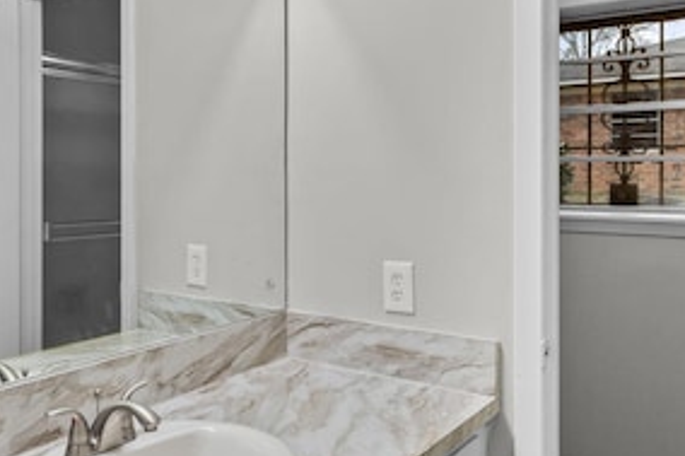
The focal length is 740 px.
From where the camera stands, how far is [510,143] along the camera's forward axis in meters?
1.63

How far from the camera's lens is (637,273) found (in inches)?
123

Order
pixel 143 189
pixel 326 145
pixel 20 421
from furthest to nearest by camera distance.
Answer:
pixel 326 145 → pixel 143 189 → pixel 20 421

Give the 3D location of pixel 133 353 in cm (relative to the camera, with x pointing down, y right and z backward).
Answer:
(26, -43, -148)

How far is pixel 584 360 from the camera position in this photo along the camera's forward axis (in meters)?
3.26

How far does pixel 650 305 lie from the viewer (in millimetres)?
3106

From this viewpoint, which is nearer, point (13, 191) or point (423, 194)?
point (13, 191)

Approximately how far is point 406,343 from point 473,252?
27 centimetres

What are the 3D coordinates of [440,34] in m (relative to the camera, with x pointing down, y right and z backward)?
(-0.44, 0.21, -1.70)

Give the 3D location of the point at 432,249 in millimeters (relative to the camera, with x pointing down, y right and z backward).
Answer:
(46, 199, -1740)

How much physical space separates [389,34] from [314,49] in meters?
0.21

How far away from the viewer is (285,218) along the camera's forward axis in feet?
6.33

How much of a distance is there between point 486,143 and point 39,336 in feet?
3.32

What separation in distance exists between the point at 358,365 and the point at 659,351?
5.71 feet

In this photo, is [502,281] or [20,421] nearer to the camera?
[20,421]

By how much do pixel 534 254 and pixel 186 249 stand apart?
76cm

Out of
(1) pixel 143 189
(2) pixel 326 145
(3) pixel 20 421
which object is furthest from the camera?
(2) pixel 326 145

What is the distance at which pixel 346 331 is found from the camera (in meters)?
1.85

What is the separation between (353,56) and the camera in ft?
5.94

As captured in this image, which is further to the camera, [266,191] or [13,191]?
[266,191]

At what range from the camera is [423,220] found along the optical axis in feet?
5.73

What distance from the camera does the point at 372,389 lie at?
171 cm

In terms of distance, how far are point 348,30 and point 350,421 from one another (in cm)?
93
